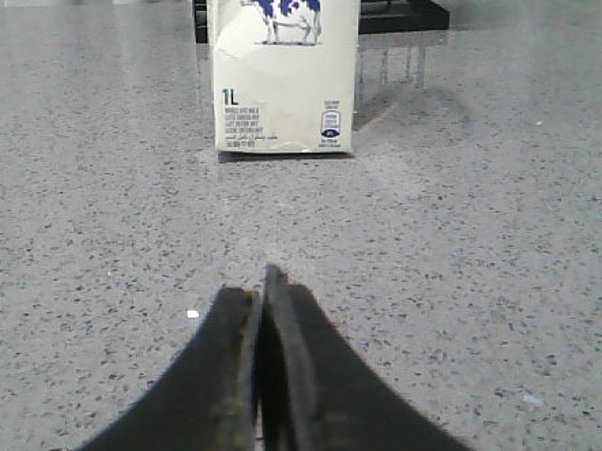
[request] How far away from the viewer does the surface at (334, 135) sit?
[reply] About 0.353 metres
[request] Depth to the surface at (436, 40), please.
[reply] About 0.579 metres
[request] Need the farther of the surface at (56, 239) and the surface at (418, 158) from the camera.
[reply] The surface at (418, 158)
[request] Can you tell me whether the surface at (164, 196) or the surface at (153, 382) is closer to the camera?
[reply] The surface at (153, 382)
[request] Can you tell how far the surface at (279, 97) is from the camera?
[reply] About 0.340 metres
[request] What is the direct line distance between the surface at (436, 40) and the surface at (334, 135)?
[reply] About 0.271 metres
